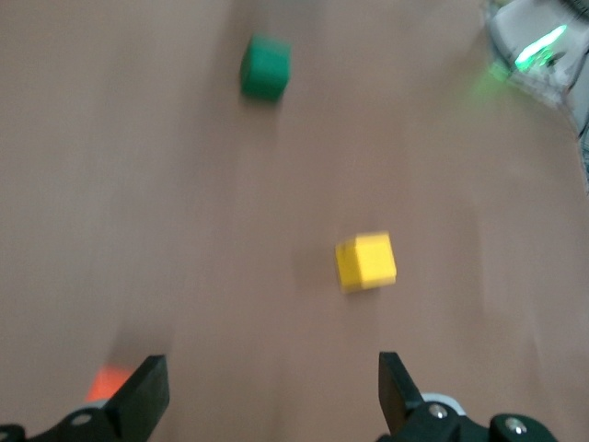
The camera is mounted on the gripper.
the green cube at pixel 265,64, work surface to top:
5cm
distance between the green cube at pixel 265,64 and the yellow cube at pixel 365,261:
26cm
